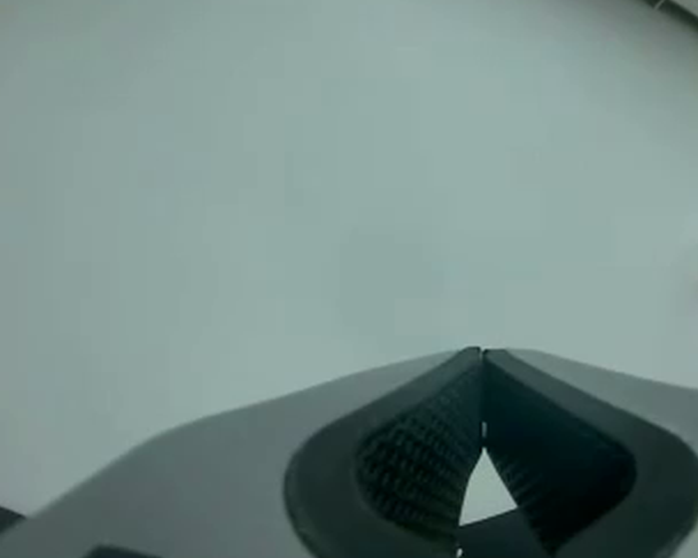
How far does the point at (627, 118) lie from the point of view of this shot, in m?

around 0.868 metres

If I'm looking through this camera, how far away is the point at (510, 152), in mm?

around 812 millimetres

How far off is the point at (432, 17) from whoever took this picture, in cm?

around 82.6 centimetres

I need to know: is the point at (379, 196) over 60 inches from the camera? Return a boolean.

false

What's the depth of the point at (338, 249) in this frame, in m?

around 0.758 metres

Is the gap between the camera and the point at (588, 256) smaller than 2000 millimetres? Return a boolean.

true

